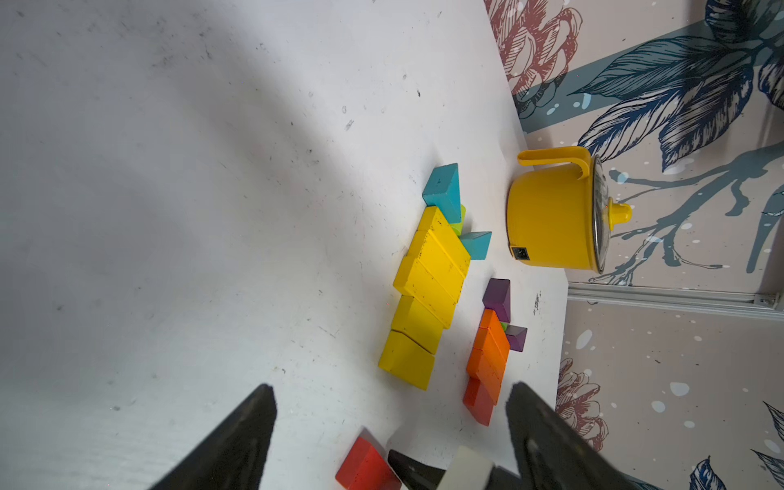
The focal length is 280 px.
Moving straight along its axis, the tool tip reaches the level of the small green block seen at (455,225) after 0.22 meters.
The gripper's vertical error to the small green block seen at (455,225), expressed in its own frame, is 0.04 meters down.
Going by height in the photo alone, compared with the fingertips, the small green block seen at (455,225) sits higher.
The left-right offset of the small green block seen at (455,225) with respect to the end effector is 0.07 meters right.
